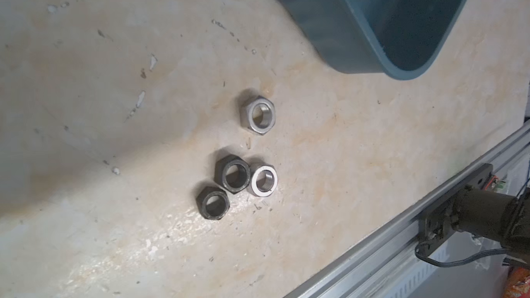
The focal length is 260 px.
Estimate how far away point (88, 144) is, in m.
0.15
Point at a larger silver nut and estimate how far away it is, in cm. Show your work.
Pixel: (257, 111)
Endpoints: (242, 106), (274, 122)
Span in the image = √((274 - 242)² + (122 - 106)²) = 36 px
Actual span ≈ 2.7 cm
Depth = focal length · actual span / span in the image = 260 · 2.7 / 36 = 19.5 cm
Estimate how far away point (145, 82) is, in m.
0.16
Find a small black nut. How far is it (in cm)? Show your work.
Pixel: (213, 203)
Endpoints: (201, 191), (224, 214)
Span in the image = √((224 - 201)² + (214 - 191)²) = 33 px
Actual span ≈ 2.3 cm
Depth = focal length · actual span / span in the image = 260 · 2.3 / 33 = 18.1 cm
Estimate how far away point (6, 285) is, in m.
0.14
